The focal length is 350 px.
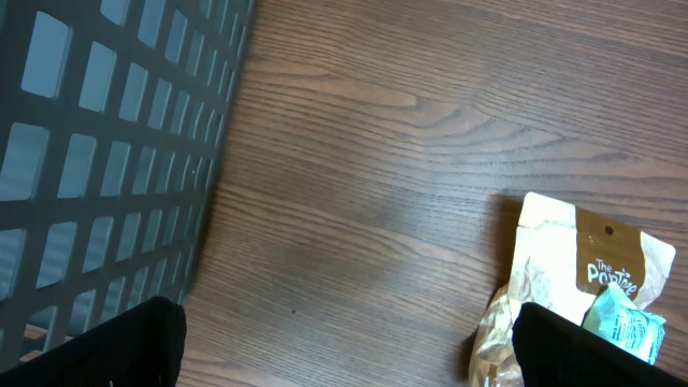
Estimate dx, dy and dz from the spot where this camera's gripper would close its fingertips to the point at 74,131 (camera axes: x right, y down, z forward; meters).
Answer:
(-0.103, -0.058, 0.038)

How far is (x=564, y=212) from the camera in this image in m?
0.264

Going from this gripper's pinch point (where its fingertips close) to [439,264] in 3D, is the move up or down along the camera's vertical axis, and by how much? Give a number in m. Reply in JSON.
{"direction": "down", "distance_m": 0.029}

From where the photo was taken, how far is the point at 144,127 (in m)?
0.180

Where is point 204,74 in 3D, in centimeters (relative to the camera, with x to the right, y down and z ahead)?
(-9.6, -8.2, 23.7)

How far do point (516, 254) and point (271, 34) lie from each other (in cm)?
28.1

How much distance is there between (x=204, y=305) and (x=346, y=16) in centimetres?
29.7

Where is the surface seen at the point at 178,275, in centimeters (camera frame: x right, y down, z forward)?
(-13.2, 6.4, 27.6)

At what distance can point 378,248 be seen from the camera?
12.39 inches

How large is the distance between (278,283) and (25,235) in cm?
21.7

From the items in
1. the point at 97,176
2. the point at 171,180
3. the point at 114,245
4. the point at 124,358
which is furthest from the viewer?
the point at 171,180

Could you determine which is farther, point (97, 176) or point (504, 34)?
point (504, 34)

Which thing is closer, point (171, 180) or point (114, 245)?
point (114, 245)

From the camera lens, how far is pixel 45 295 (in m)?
0.138

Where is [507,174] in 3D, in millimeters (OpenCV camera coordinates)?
(143, -18, 306)

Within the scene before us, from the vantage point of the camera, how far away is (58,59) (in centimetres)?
12.0

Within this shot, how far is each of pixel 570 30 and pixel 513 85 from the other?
6.7cm

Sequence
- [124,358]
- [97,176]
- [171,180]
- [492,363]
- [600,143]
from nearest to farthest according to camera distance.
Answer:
[124,358] → [97,176] → [171,180] → [492,363] → [600,143]

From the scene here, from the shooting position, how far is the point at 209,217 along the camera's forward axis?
12.77 inches

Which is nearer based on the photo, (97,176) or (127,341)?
(127,341)

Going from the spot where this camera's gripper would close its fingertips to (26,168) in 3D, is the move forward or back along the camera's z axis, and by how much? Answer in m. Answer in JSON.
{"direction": "forward", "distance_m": 0.022}

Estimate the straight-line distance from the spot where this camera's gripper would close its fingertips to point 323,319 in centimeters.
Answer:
23.9

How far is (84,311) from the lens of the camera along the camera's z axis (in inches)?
6.42

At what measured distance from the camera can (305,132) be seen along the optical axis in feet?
1.041

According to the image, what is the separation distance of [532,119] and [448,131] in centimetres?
7.3

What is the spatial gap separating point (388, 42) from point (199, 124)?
0.584 feet

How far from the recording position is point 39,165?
0.397 feet
